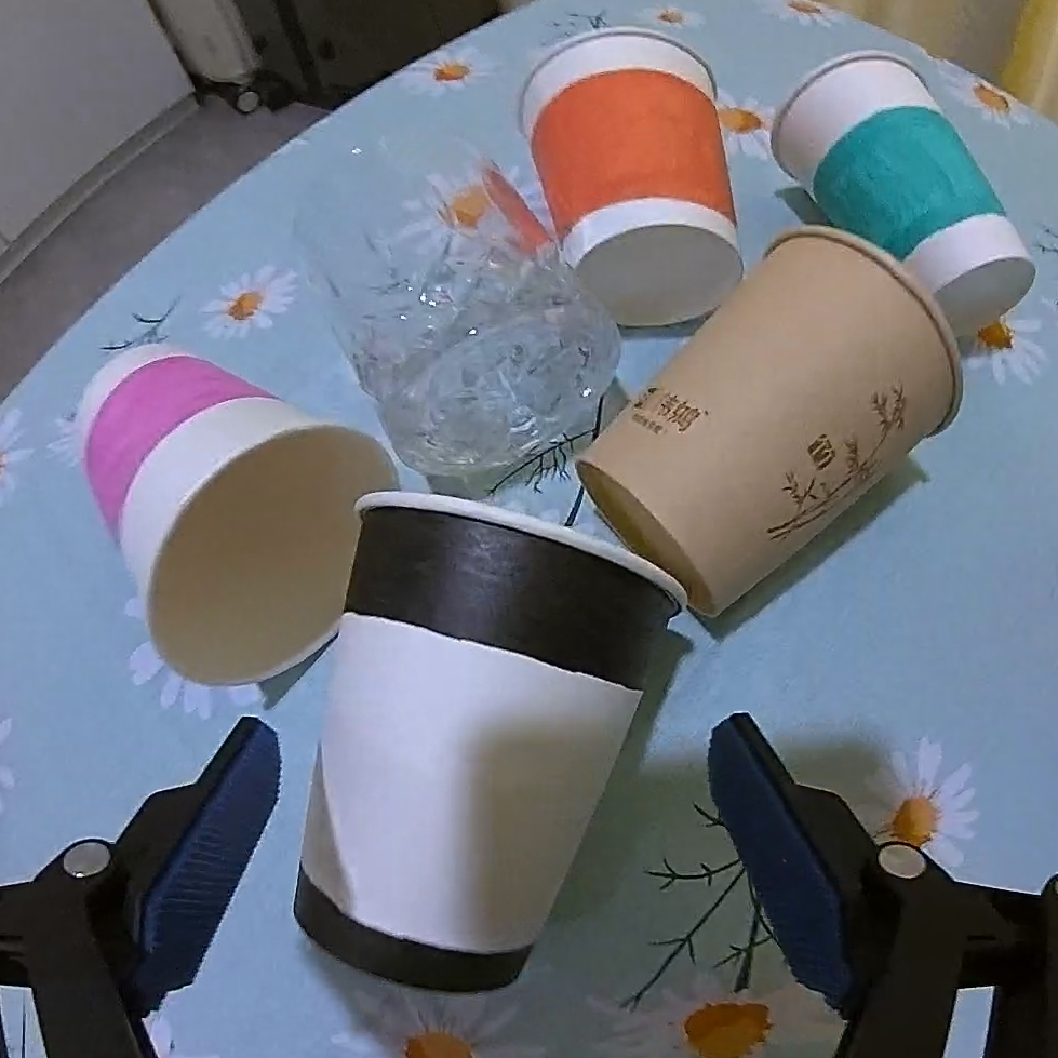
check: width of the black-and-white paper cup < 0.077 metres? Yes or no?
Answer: Yes.
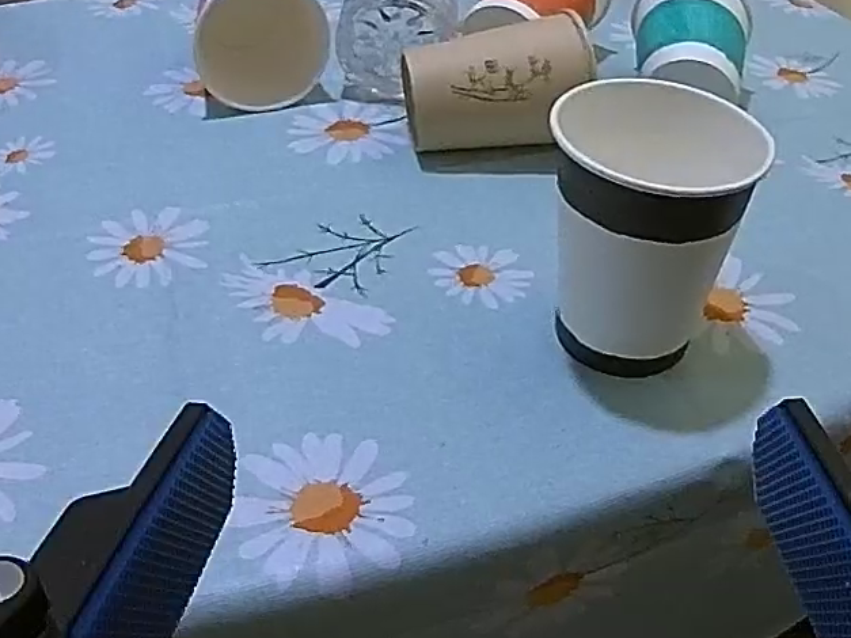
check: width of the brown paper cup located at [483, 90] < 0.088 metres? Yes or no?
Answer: Yes.
